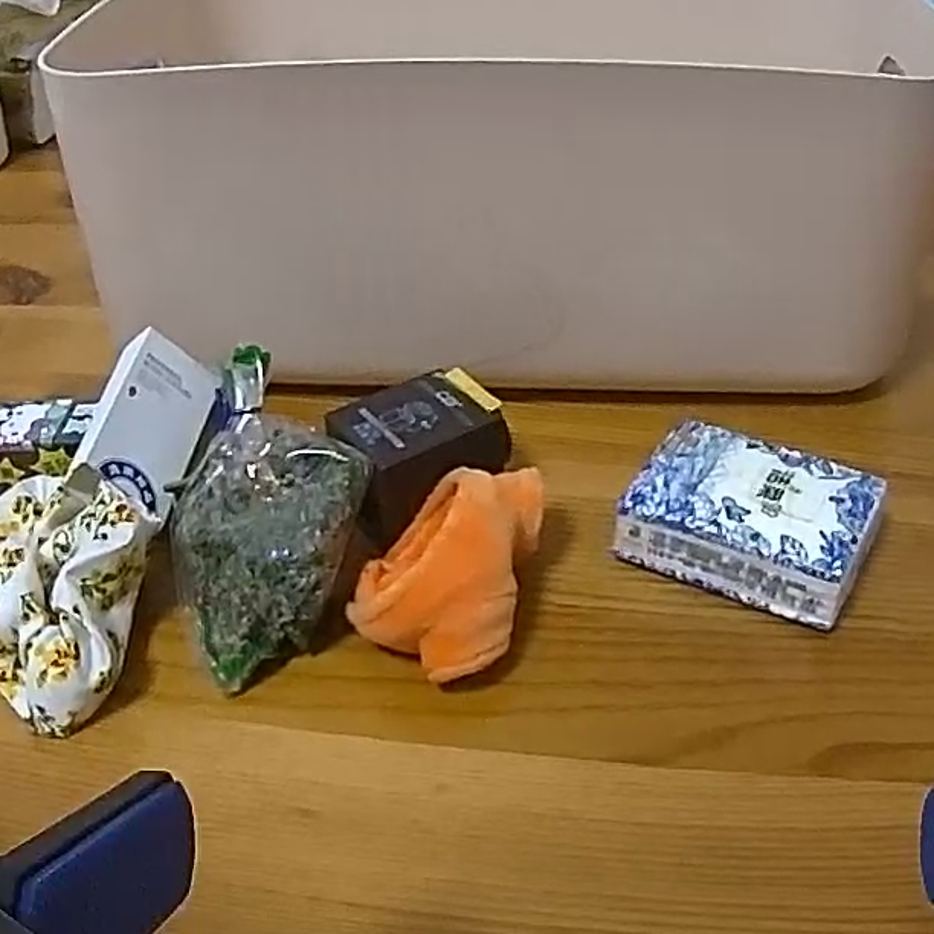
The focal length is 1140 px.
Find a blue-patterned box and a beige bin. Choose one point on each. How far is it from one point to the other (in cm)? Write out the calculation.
Blue-patterned box: pixel (771, 527), depth ≈ 29.9 cm
Beige bin: pixel (507, 154), depth ≈ 31.2 cm
Offset across the image ≈ 12.7 cm
Depth offset = 31.2 - 29.9 = 1.3 cm
Total distance = √(offset across the image² + depth offset²) = √(12.7² + 1.3²) = 12.8 cm
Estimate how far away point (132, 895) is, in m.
0.11
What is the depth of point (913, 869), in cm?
24.4
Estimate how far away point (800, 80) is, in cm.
29.6
